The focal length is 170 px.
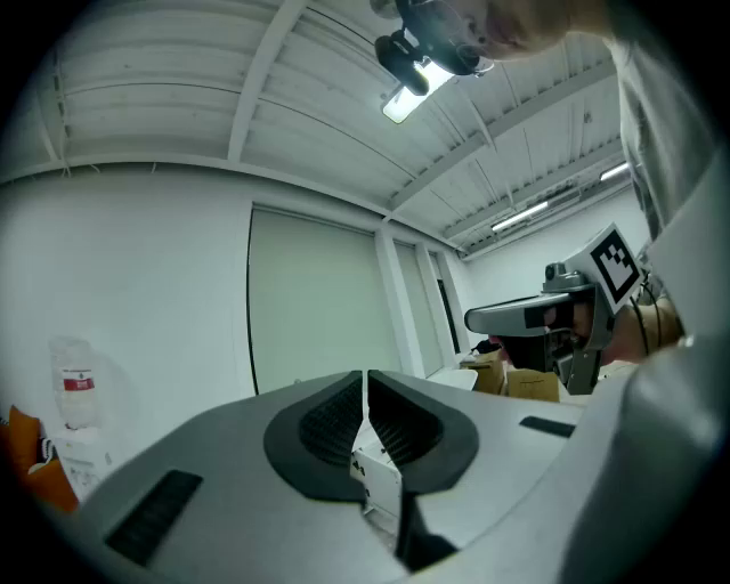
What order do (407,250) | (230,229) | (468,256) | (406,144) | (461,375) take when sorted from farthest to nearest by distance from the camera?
(468,256)
(407,250)
(461,375)
(406,144)
(230,229)

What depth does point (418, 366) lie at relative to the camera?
1951 millimetres

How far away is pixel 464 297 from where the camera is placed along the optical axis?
11.414ft

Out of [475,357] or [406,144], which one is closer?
[406,144]

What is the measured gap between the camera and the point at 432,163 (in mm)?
1629

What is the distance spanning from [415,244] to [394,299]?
1399 mm

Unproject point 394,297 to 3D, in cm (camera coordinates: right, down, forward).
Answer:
(36.2, 7.2, 210.3)

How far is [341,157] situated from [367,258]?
3.842ft

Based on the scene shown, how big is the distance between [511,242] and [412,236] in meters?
3.023

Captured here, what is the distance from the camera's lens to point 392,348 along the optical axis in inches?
77.84

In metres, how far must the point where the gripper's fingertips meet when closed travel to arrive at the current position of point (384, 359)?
1.893

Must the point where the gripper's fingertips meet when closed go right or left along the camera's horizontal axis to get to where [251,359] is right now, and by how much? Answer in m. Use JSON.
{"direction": "left", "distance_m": 0.819}

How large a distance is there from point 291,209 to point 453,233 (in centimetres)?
295.6

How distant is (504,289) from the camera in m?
3.607

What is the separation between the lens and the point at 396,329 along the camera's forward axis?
2061mm

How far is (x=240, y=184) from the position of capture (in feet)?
3.846

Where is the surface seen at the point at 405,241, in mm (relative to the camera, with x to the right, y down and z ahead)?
(687, -846, 2802)

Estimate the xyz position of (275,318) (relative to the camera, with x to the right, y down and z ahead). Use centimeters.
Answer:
(-70.3, 21.7, 126.2)

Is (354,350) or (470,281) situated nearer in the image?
(354,350)

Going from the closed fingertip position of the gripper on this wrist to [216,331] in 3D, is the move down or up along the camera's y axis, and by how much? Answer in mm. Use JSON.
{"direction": "down", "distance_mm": 195}

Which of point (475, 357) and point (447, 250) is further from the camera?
point (447, 250)

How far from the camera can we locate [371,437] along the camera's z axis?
78.5 cm

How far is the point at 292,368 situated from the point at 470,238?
4.491m

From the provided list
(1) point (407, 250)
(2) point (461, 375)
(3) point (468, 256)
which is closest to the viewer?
(2) point (461, 375)

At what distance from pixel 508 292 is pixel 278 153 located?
5.066 meters

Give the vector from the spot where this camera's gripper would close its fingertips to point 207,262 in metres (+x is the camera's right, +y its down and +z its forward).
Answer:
(-1.067, -0.245, 0.804)

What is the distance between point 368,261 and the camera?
84.18 inches
